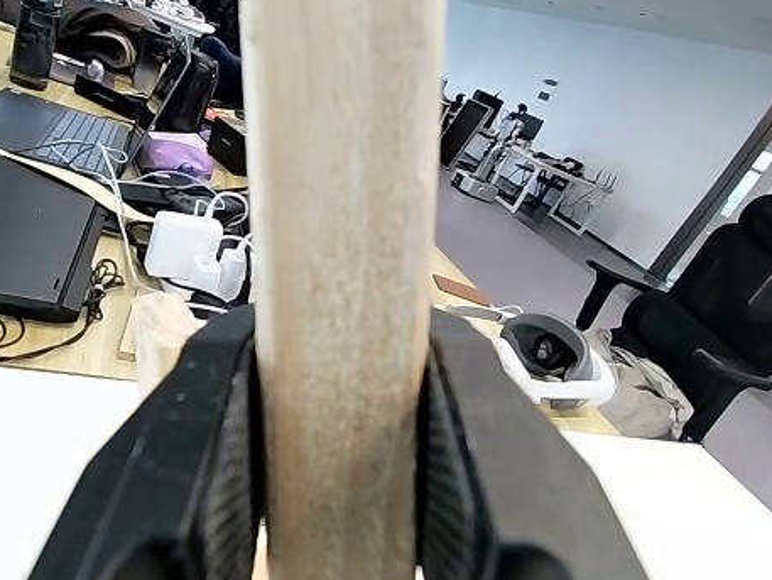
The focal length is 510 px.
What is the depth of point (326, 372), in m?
0.069
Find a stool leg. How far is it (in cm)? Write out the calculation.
Location: (343, 134)
Opposite edges: (255, 303), (429, 303)
Size in the image = 429 - 255 = 174 px
Actual size: about 2.4 cm
Depth = focal length * actual size / size in the image = 510 * 2.4 / 174 = 7.0 cm
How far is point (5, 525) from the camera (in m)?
0.331
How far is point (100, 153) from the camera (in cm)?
91.9
